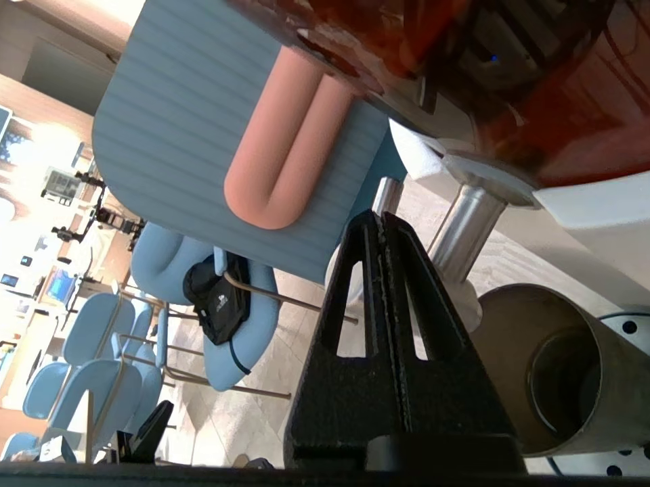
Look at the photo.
In this image, the depth of the spot at pixel column 332, row 155 is roughly 1181 millimetres.
The depth at the spot at pixel column 631, row 209 is 102 millimetres.
The spot at pixel column 571, row 391 lies at roughly 262 millimetres from the camera.
In camera coordinates, the spot at pixel column 497, row 305 has a depth of 221 millimetres.
